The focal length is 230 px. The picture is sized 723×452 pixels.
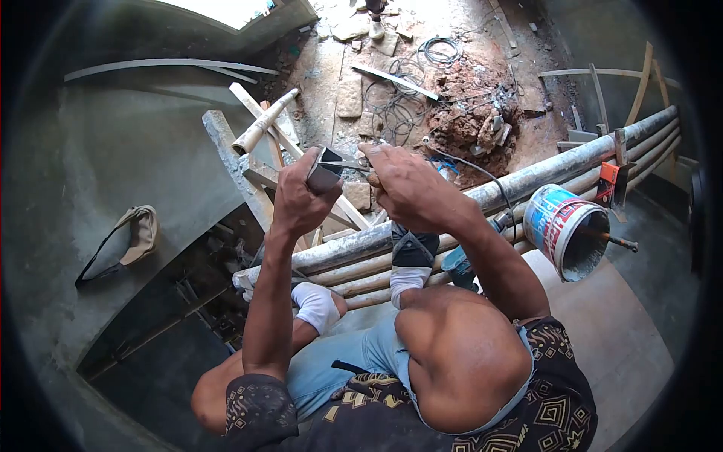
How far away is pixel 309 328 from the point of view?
48.9 centimetres

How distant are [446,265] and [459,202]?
30.2 cm

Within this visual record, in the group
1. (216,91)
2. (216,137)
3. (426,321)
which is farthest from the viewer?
(216,91)

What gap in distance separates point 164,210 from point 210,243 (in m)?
1.77

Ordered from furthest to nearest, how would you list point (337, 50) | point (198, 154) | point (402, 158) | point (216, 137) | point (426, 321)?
point (337, 50), point (198, 154), point (216, 137), point (402, 158), point (426, 321)

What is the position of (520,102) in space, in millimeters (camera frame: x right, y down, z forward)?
(1484, -1061, 1449)

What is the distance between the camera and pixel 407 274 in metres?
0.51

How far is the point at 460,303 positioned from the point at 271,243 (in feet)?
0.82

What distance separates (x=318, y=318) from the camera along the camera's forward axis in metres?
0.52

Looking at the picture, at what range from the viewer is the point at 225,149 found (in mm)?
592

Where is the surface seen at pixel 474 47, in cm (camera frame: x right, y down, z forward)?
(97.5, -140.0, 127.0)

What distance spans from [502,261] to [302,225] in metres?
0.27

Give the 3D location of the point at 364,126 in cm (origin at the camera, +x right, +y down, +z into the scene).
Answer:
(8.8, -77.2, 176.6)

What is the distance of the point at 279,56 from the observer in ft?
4.96

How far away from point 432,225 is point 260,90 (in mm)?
1976

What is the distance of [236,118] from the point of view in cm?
148.8

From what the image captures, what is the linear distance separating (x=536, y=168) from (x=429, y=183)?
42.1cm

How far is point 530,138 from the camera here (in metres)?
1.58

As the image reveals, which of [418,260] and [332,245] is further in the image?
[332,245]

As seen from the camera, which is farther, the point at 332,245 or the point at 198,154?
the point at 198,154

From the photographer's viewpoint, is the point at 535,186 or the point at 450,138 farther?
the point at 450,138

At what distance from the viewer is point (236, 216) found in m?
2.35

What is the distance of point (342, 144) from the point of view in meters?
1.90
